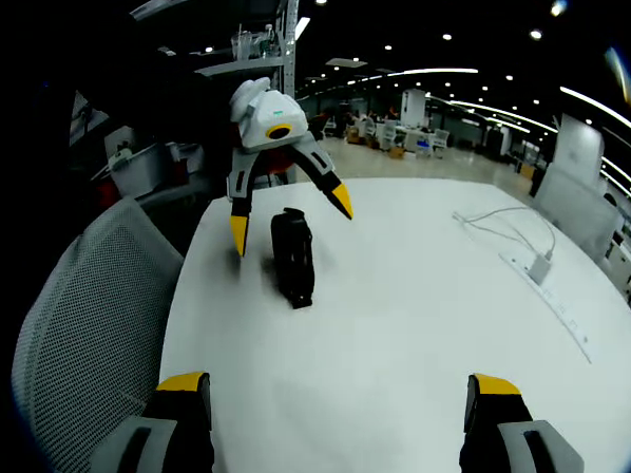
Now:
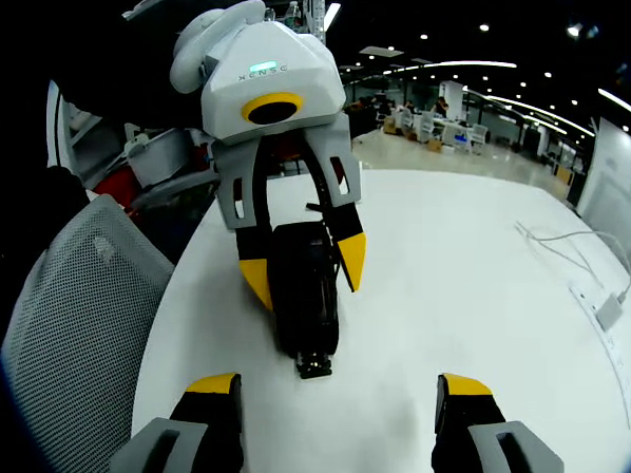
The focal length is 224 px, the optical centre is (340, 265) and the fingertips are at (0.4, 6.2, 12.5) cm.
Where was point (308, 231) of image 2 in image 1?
[292, 214]
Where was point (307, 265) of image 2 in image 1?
[294, 232]
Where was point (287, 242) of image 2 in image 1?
[279, 220]
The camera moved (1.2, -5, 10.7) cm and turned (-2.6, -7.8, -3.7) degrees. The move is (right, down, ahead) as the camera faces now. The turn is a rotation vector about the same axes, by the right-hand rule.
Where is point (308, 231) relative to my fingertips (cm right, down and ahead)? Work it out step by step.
In image 1: (292, 214)
Lens distortion: too large to triangulate
Depth ~ 14.6 cm
Right of the camera = (x - centre x) * depth / focal length = (308 - 340) * 14.6 / 224 = -2.1 cm
Down from the camera = (y - centre y) * depth / focal length = (231 - 265) * 14.6 / 224 = -2.2 cm
Offset = (right, down, depth) - fingertips = (-2.1, -2.2, 14.6) - (0.4, 6.2, 12.5) = (-2.5, -8.4, 2.1) cm
Between the fingers? no
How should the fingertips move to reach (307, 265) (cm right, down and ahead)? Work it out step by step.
In image 1: (294, 232)
Lens distortion: small
Without the rotation = (294, 232) rotated by (2.6, 7.8, 3.7) degrees = (327, 220)
Disparity in y = 220 - 265 = -45 px
Pixels from centre = 220 - 265 = -45 px
Depth = (focal length * move down - pixels from centre * move ahead) / disparity = (224 * (-5) - (-45) * 10.7) / (-45) = (-1120 - (-481.5)) / (-45) = -638.5 / (-45) = 14.2 cm
Right of the camera = (x - centre x) * depth / focal length = (307 - 340) * 14.2 / 224 = -2.1 cm
Down from the camera = (y - centre y) * depth / focal length = (265 - 265) * 14.2 / 224 = 0.0 cm
Offset = (right, down, depth) - fingertips = (-2.1, 0.0, 14.2) - (0.4, 6.2, 12.5) = (-2.5, -6.2, 1.7) cm
Between the fingers? no
